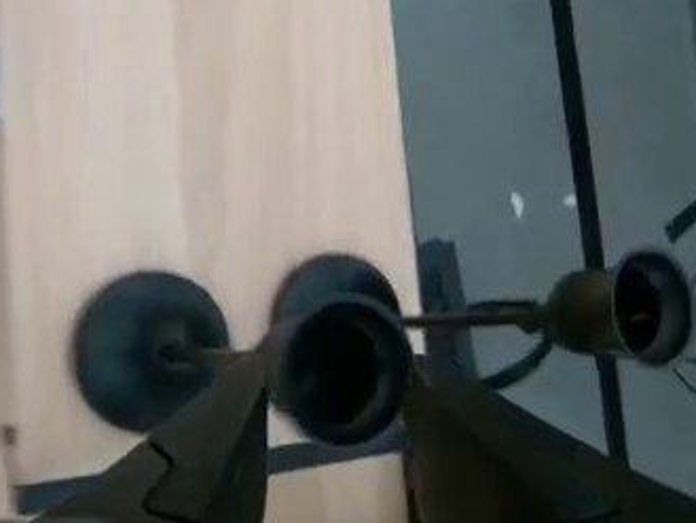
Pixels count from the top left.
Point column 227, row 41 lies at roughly 0.321 m from the camera.
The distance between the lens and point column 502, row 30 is 1.787 m.
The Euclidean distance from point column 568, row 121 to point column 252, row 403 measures 1.902 m.
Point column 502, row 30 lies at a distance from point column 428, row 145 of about 0.410 m.
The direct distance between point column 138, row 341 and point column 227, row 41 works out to 0.149 m.
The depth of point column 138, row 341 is 0.271 m.
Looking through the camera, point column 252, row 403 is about 0.085 m away.
